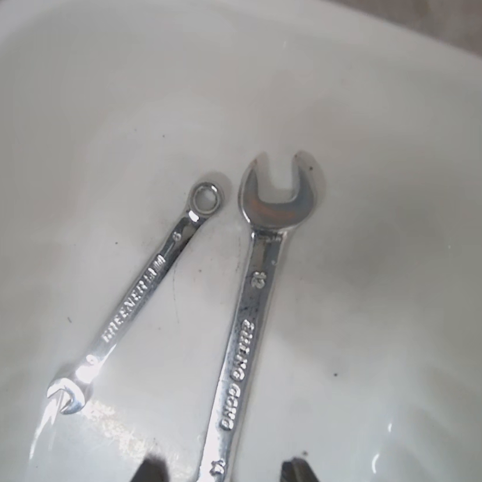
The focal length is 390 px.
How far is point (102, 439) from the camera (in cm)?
15.3
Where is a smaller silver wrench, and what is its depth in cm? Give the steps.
Pixel: (73, 381)
Edges: (62, 402), (218, 186)
Size in the image = √((218 - 62)² + (402 - 186)²) = 266 px
Real size ≈ 9.7 cm
Distance = focal length · real size / size in the image = 390 · 9.7 / 266 = 14.2 cm
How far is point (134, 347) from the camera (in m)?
0.149
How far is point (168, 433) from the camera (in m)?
0.154
